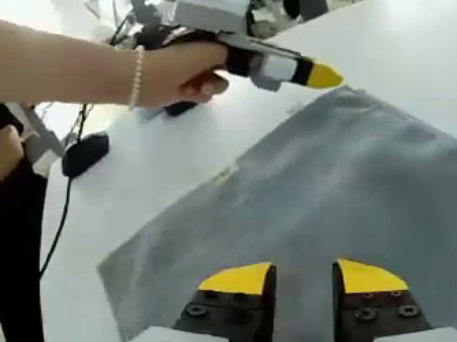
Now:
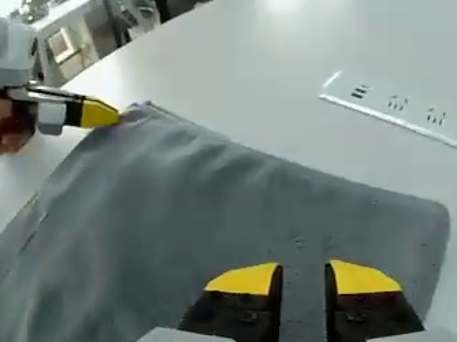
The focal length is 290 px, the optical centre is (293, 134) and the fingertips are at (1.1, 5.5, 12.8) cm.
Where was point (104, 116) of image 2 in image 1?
[332, 82]
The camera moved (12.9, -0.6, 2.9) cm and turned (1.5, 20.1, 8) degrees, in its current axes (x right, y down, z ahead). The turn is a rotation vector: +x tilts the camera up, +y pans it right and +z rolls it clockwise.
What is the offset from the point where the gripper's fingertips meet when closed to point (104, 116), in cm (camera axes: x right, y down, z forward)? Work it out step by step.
In image 1: (332, 82)
Lens distortion: too large to triangulate
Depth by eye: about 26.5 cm
Right of the camera: about -20.5 cm
Down from the camera: about -1.9 cm
From the fingertips = (right, down, depth) - fingertips = (-20.5, -1.9, 26.5) - (1.1, 5.5, 12.8) = (-21.6, -7.4, 13.7) cm
Would closing now pinch that exact spot? no
